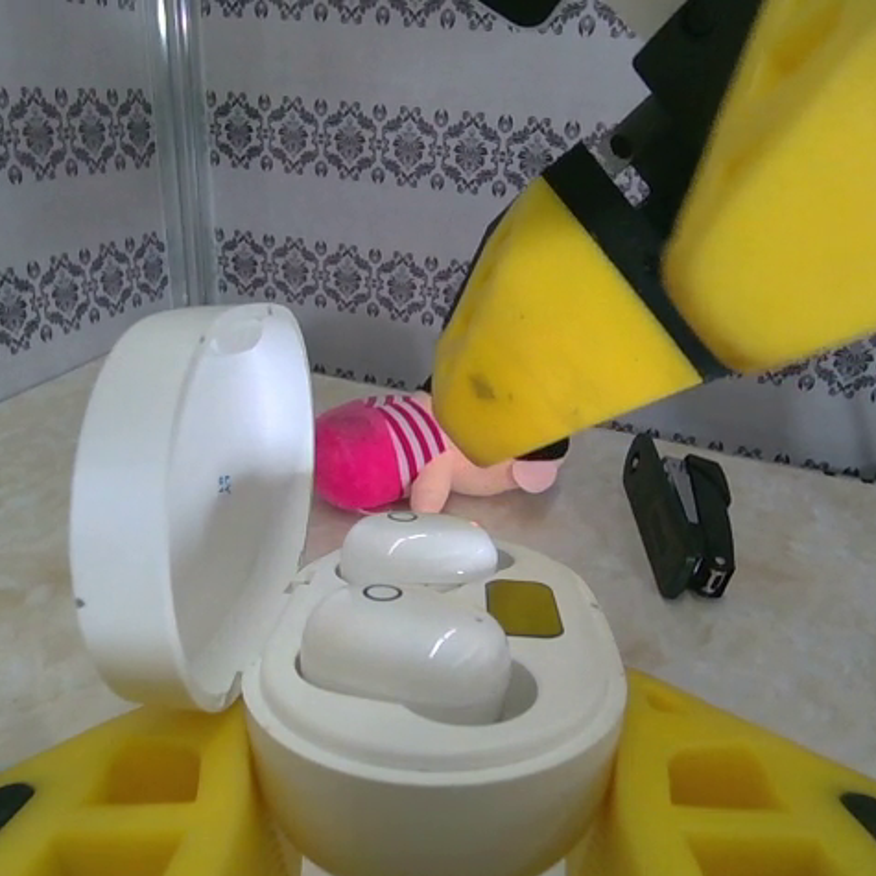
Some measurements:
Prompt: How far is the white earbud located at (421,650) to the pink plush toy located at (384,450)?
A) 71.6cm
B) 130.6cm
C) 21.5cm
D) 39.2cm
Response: D)

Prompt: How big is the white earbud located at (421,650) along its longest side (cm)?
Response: 2.0cm

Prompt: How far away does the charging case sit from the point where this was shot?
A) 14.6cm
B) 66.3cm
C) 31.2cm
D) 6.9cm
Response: D)

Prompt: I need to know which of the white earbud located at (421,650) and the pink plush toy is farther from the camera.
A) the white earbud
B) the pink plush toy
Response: B)

